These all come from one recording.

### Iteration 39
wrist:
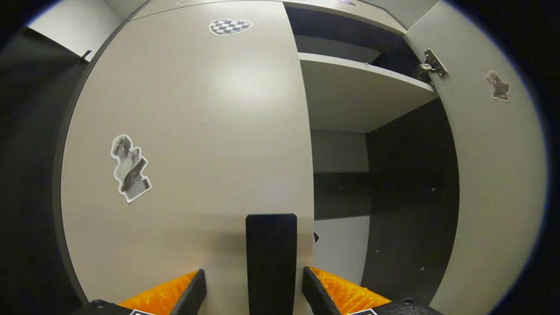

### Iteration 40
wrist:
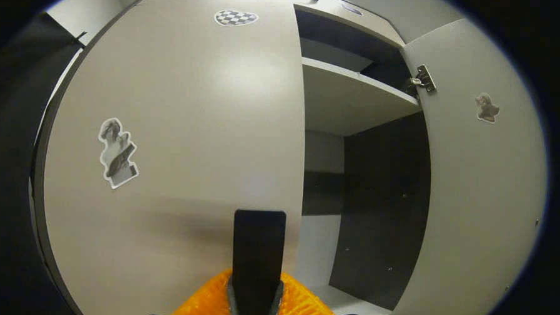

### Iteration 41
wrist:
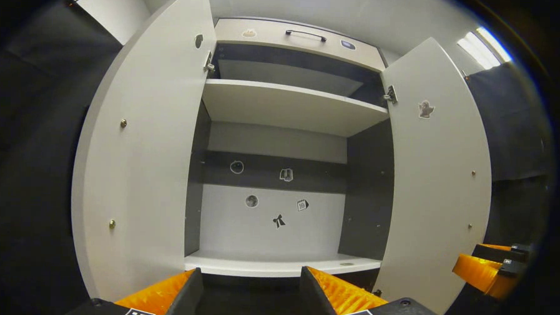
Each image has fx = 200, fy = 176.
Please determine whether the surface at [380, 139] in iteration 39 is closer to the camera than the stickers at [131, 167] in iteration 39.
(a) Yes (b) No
b
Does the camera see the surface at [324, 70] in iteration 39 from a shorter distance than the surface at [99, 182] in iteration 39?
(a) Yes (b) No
b
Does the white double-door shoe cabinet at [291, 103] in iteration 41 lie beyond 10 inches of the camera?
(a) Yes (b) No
a
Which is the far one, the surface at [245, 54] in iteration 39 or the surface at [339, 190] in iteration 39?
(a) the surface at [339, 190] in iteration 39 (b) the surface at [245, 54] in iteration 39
a
